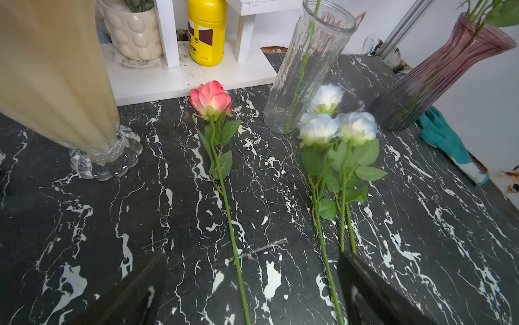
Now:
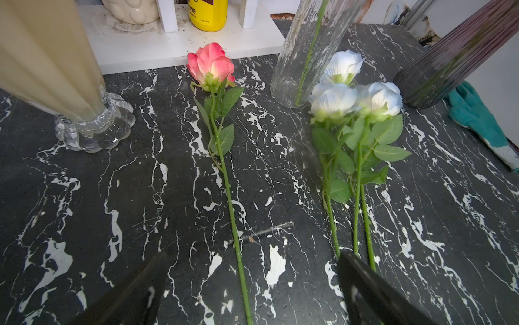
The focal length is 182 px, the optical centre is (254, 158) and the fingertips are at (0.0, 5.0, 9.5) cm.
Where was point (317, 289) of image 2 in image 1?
[310, 300]
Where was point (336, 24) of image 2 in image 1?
[321, 64]
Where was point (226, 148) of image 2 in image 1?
[226, 172]
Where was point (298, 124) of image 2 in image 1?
[288, 148]
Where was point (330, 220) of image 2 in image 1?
[319, 236]
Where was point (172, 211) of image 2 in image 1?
[178, 233]
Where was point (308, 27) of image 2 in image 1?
[297, 65]
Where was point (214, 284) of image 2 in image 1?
[217, 300]
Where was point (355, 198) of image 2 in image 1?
[341, 215]
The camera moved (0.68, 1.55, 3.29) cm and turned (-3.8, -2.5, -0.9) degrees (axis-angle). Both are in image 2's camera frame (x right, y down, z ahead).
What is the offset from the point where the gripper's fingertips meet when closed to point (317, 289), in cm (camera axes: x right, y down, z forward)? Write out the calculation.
Match in image 1: (310, 300)
Lens distortion: small
Corrected for the turn = (310, 300) rotated by (3.8, 2.5, 0.9) degrees = (314, 284)
Parallax in y = 284 - 289 = -5 px, too small to triangulate
Depth by eye ~ 22.2 cm
Right of the camera ~ 7.8 cm
Down from the camera ~ 14.9 cm
From the fingertips = (right, down, depth) - fingertips = (7.8, 14.9, 22.2) - (0.0, 5.0, 9.5) = (7.8, 9.9, 12.7) cm
Between the fingers? no
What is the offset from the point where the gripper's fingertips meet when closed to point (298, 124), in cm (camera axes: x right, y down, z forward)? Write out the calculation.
Match in image 1: (288, 148)
Lens distortion: small, but non-square pixels can throw off triangulation
Depth by eye ~ 32.8 cm
Right of the camera ~ 7.9 cm
Down from the camera ~ -5.8 cm
From the fingertips = (right, down, depth) - fingertips = (7.9, -5.8, 32.8) - (0.0, 5.0, 9.5) = (7.9, -10.8, 23.3) cm
Between the fingers? no
